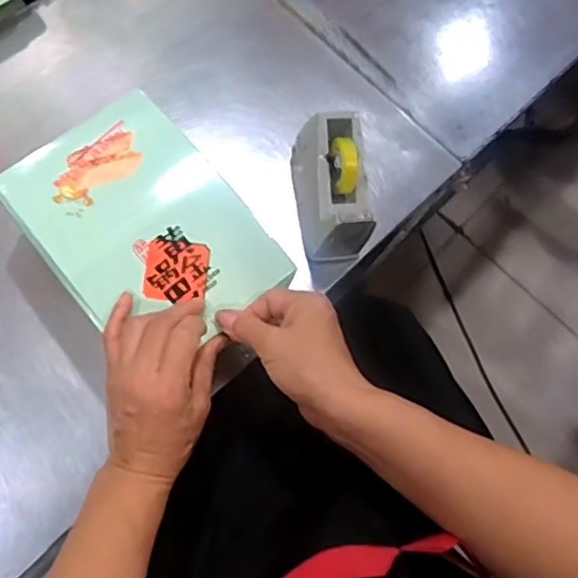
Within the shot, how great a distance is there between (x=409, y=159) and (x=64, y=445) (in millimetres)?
492

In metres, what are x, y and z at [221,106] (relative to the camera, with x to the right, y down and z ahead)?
(-0.082, -0.218, 0.695)

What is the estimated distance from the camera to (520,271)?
1323 millimetres

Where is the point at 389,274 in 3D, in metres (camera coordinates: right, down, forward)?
(0.198, -0.034, 1.227)

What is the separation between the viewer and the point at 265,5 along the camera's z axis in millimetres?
749

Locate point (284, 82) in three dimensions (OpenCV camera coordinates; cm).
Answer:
(-0.7, -25.2, 71.5)

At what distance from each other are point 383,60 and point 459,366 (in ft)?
2.203

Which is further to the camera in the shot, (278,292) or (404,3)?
(404,3)

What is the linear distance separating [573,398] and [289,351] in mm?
995

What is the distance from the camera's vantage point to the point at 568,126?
1446mm

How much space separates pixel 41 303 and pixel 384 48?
1.735 ft

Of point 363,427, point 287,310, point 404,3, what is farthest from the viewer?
point 404,3

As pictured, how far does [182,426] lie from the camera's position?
1.475 ft

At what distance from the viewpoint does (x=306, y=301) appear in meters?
0.477

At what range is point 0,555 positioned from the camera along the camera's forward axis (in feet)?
1.738

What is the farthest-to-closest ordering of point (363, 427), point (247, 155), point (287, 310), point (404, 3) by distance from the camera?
point (404, 3)
point (247, 155)
point (287, 310)
point (363, 427)

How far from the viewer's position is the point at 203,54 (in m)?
0.708

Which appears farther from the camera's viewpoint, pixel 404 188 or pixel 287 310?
pixel 404 188

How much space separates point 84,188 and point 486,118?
504 millimetres

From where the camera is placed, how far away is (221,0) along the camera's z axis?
2.406 ft

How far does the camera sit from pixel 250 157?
698 millimetres

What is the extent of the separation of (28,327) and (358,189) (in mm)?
360

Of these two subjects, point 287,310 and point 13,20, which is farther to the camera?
point 13,20
